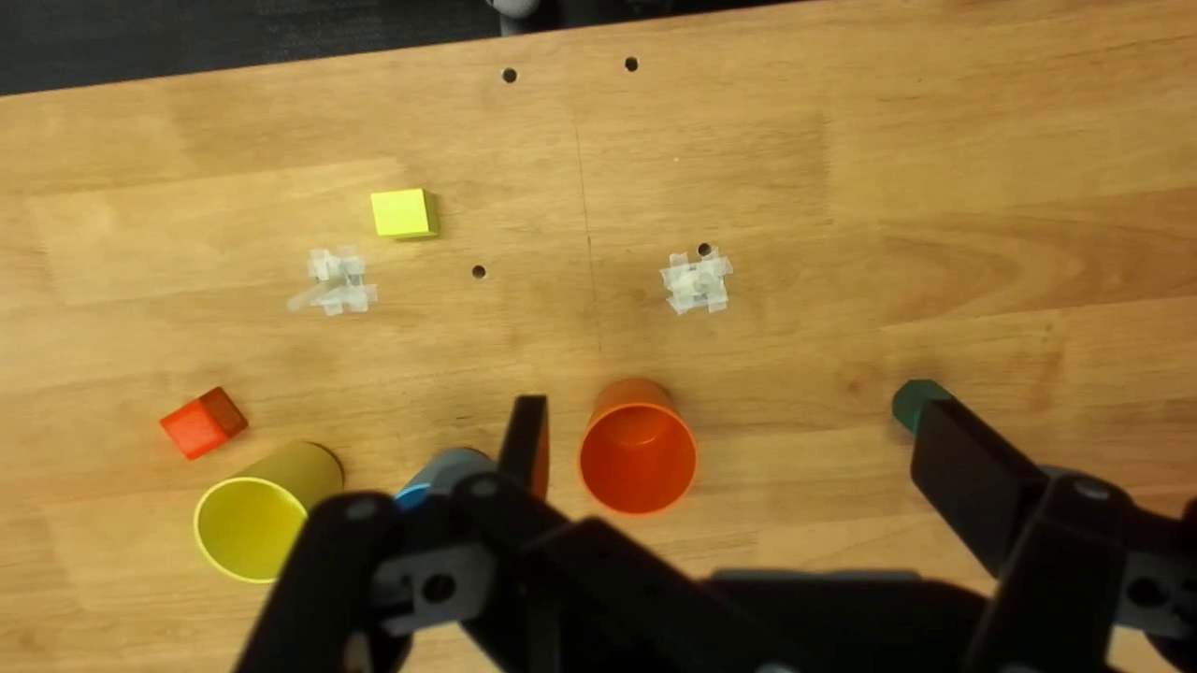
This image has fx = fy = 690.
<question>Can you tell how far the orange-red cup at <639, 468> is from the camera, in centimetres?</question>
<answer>49.4</answer>
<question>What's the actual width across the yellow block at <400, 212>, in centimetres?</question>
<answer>4.0</answer>
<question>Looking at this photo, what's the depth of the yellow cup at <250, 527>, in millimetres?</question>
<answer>493</answer>
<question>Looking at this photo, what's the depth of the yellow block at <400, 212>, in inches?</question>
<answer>17.8</answer>
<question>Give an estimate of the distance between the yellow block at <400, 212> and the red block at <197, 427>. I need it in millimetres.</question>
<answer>218</answer>
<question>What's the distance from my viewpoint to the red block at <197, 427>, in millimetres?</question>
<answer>490</answer>
